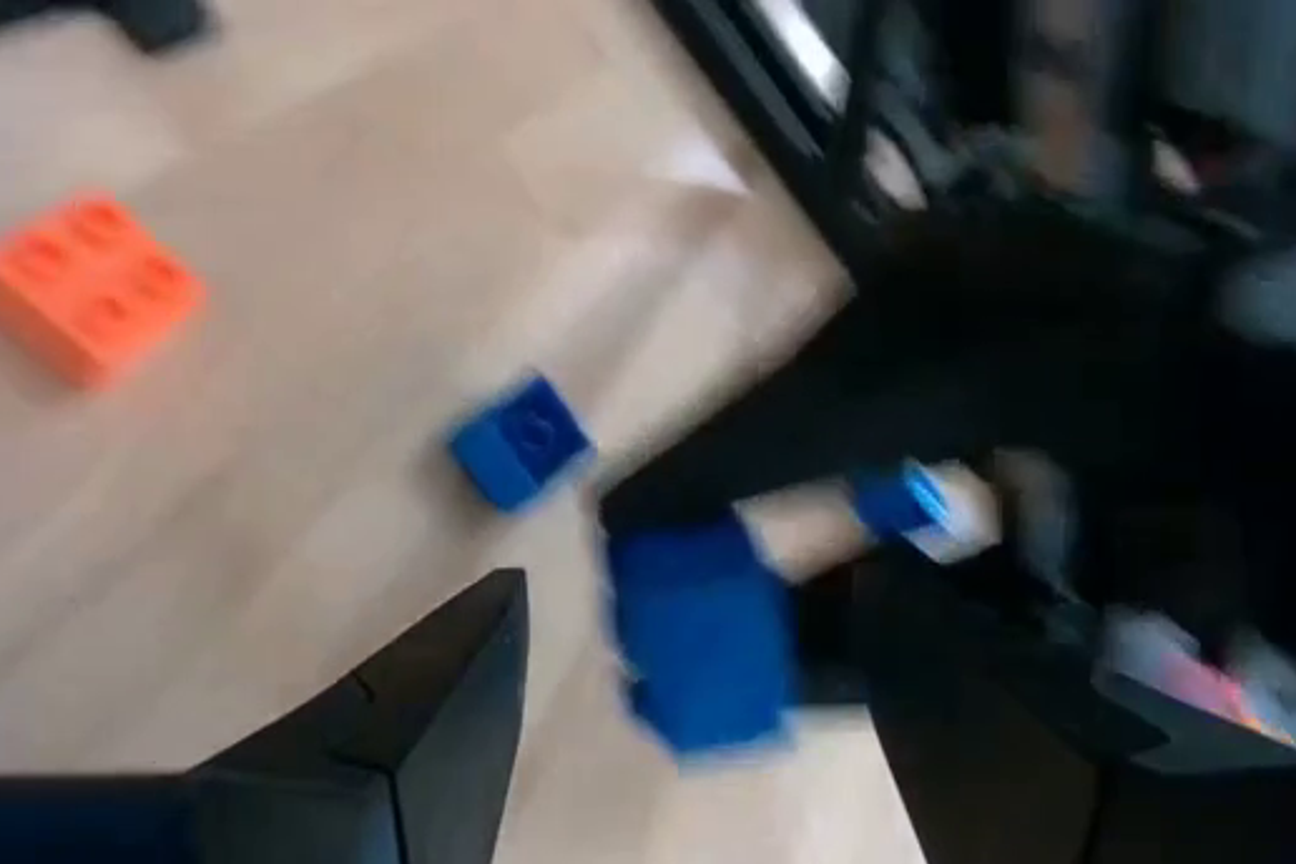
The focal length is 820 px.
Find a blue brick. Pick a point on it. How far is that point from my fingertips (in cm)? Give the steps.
Where the fingertips would meet: at (682, 594), depth ≈ 10.9 cm
Blue brick: at (516, 443), depth ≈ 23.6 cm
Ahead = object depth - fingertip depth = 23.6 - 10.9 = 12.7 cm
Right of the fingertips ≈ -3.6 cm
Down from the fingertips ≈ -2.2 cm
Straight-line distance = sqrt(ahead^2 + right^2 + down^2) = sqrt(12.7^2 + (-3.6)^2 + (-2.2)^2) = 13.4 cm
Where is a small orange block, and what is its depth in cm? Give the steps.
Location: (86, 290)
Edge pixels: (27, 345), (140, 227)
Size in pixels = sqrt((140 - 27)^2 + (345 - 227)^2) = 163 px
Actual size ≈ 3.5 cm
Distance = focal length * actual size / size in pixels = 820 * 3.5 / 163 = 17.6 cm
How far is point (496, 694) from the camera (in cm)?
8.7
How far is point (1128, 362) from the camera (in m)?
0.109
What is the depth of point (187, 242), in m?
0.210
